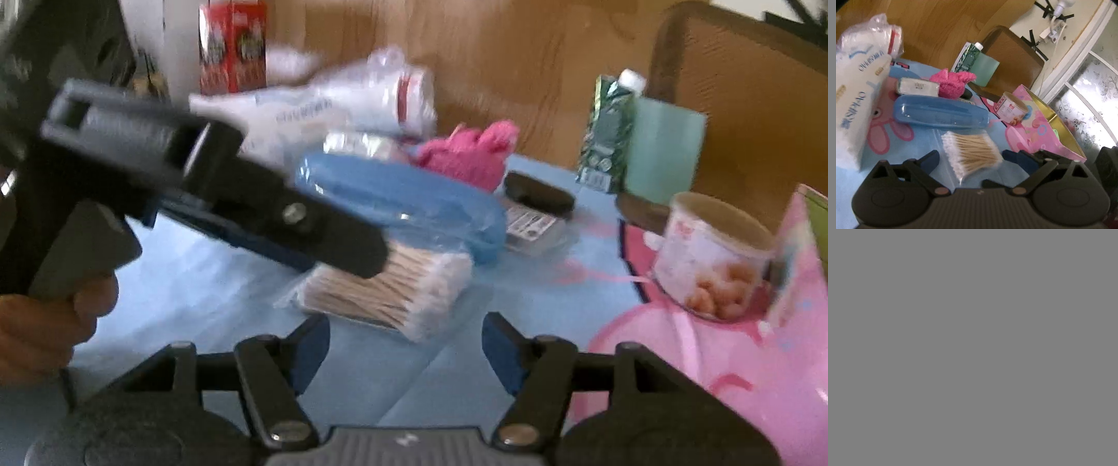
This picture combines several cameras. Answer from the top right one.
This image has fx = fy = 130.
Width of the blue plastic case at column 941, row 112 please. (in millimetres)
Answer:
Around 36 mm.
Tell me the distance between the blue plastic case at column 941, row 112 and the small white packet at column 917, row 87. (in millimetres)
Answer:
Around 43 mm.
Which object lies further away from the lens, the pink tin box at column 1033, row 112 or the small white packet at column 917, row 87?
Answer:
The pink tin box.
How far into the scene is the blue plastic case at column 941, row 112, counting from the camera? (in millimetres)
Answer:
Around 155 mm.
